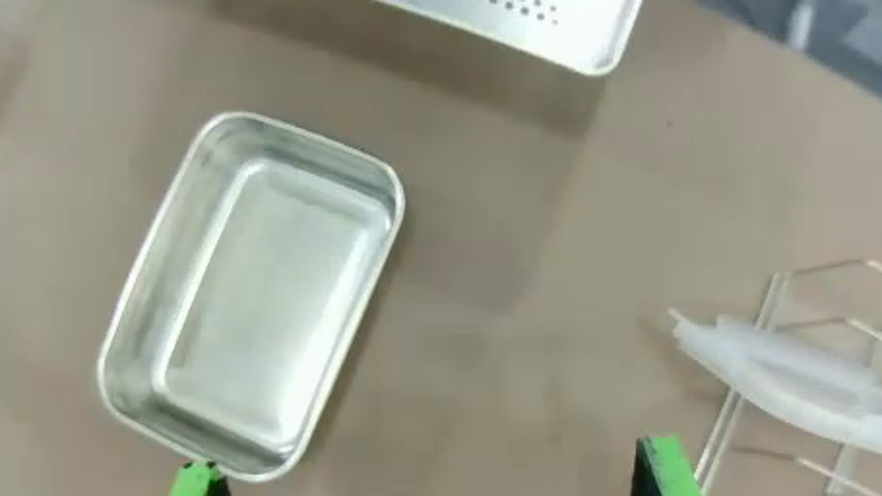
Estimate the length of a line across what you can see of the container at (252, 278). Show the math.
Actual size ~ 19.5 cm
Opposite edges: (180, 450), (314, 134)
Apparent size = sqrt((314 - 180)**2 + (450 - 134)**2) = 343 px
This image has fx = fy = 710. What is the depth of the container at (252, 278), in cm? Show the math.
Distance from the camera = focal length * actual size / apparent size = 710 * 19.5 / 343 = 40.4 cm
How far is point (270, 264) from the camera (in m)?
0.42
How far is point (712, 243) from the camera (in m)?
0.42
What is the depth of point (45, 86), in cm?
43.7
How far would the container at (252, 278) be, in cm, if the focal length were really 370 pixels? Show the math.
Distance from the camera = focal length * actual size / apparent size = 370 * 19.5 / 343 = 21.0 cm
